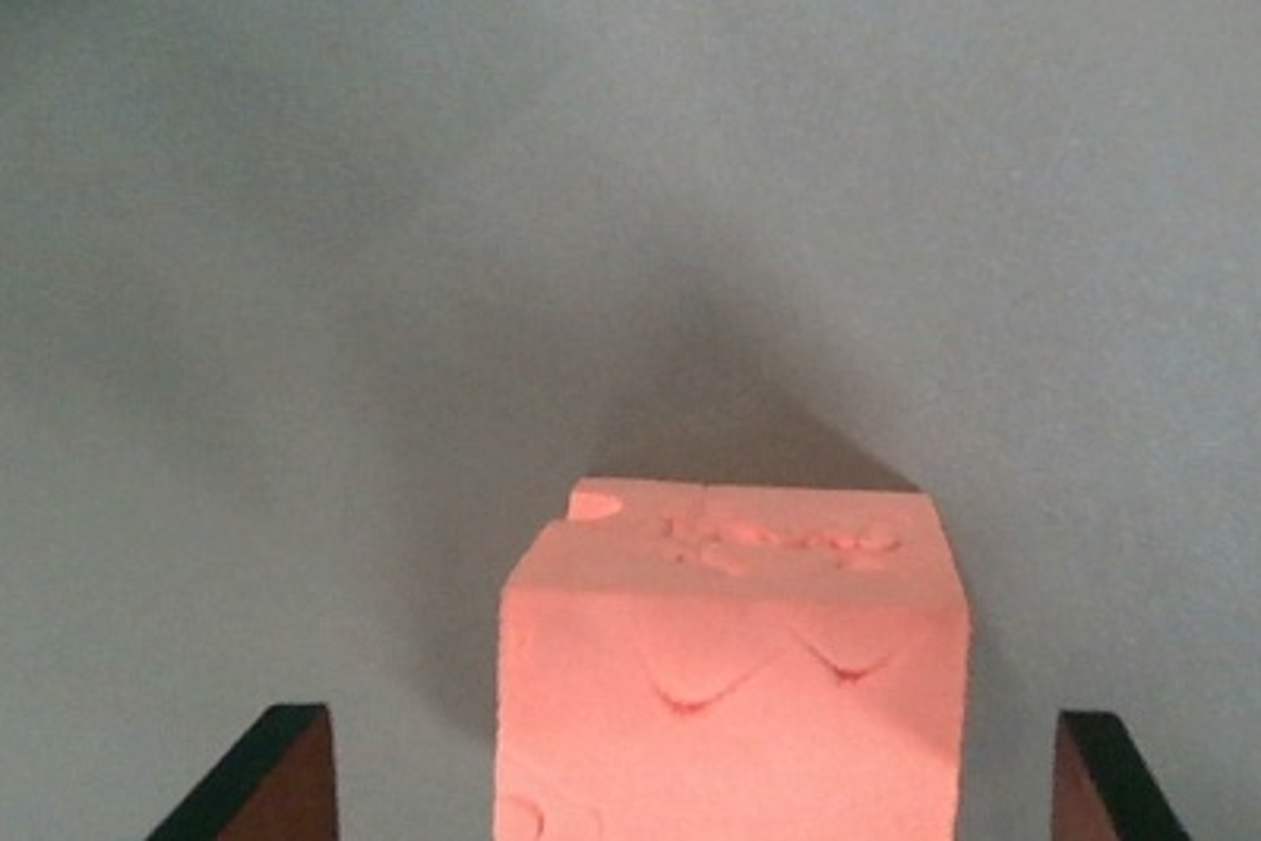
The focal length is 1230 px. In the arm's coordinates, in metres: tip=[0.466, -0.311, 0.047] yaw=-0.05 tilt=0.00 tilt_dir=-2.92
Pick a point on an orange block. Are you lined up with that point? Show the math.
Orange block: at (728, 769)
Spot straight below the gripper: (694, 790)
Gap right in the picture: about 0.005 m
Gap up in the picture: about 0.004 m
Picture right, in the arm's axes = (cos(yaw), sin(yaw)) = (cos(-0.05), sin(-0.05)) = (0.999, -0.050)
Picture up, in the arm's axes = (-sin(yaw), cos(yaw)) = (0.050, 0.999)
Move = gap right * picture right + gap up * picture up = 0.005 * (0.999, -0.050) + 0.004 * (0.050, 0.999) = (0.005, 0.004) m
New position = tip + move = (0.466, -0.311) + (0.005, 0.004) = (0.471, -0.307) m
Distance to move = sqrt(0.005^2 + 0.004^2) = 0.006 m
Lined up (within 0.02 m)? 0.006 < 0.02, so yes
